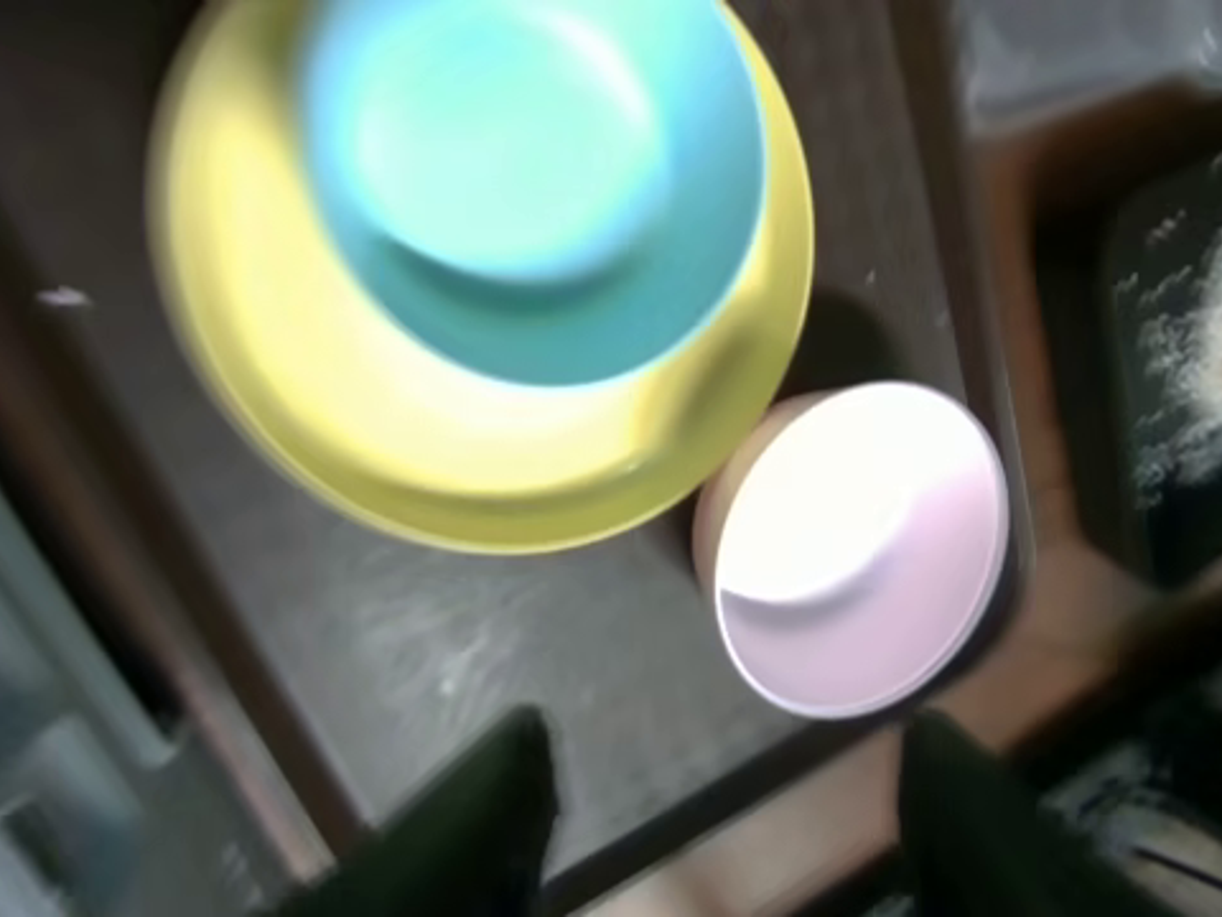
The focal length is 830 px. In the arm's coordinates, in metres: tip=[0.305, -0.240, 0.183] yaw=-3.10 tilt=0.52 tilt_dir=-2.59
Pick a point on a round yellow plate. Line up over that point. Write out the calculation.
Round yellow plate: pixel (487, 467)
Going straight down, the gripper lands at: (446, 450)
Error right in the picture ≈ 0.013 m
Error up in the picture ≈ -0.007 m
Picture right, in the arm's axes = (cos(yaw), sin(yaw)) = (cos(-3.10), sin(-3.10)) = (-0.999, -0.042)
Picture up, in the arm's axes = (-sin(yaw), cos(yaw)) = (0.042, -0.999)
Move = error right · picture right + error up · picture up = 0.013 · (-0.999, -0.042) + (-0.007) · (0.042, -0.999) = (-0.013, 0.006) m
Target = tip + move = (0.305, -0.240) + (-0.013, 0.006) = (0.292, -0.234) m
Distance to move = √((-0.013)² + 0.006²) = 0.014 m
Lined up to begin with (within 0.02 m)? 0.014 < 0.02, so yes
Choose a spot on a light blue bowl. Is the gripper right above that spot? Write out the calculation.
Light blue bowl: pixel (538, 166)
Going straight down, the gripper lands at: (446, 450)
Error right in the picture ≈ 0.031 m
Error up in the picture ≈ 0.086 m
Picture right, in the arm's axes = (cos(yaw), sin(yaw)) = (cos(-3.10), sin(-3.10)) = (-0.999, -0.042)
Picture up, in the arm's axes = (-sin(yaw), cos(yaw)) = (0.042, -0.999)
Move = error right · picture right + error up · picture up = 0.031 · (-0.999, -0.042) + 0.086 · (0.042, -0.999) = (-0.027, -0.087) m
Target = tip + move = (0.305, -0.240) + (-0.027, -0.087) = (0.278, -0.327) m
Distance to move = √((-0.027)² + (-0.087)²) = 0.091 m
Lined up (within 0.02 m)? 0.091 ≥ 0.02, so no
